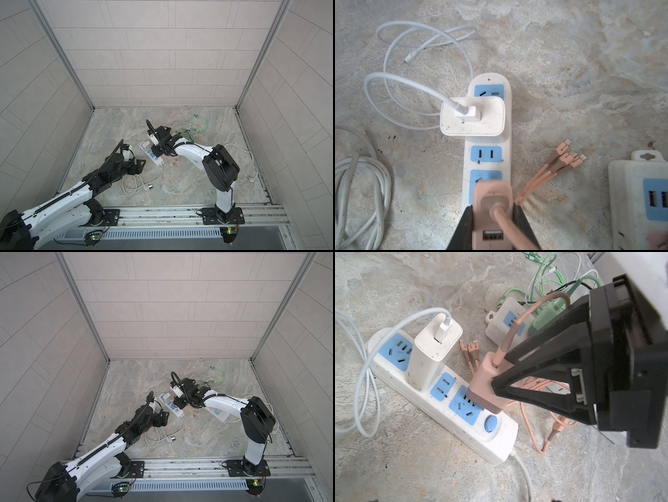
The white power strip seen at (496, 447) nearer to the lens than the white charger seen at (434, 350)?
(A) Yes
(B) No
(B)
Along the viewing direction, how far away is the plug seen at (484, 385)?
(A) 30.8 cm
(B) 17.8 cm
(B)
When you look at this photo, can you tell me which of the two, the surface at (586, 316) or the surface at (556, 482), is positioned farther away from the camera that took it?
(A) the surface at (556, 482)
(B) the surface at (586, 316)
(A)
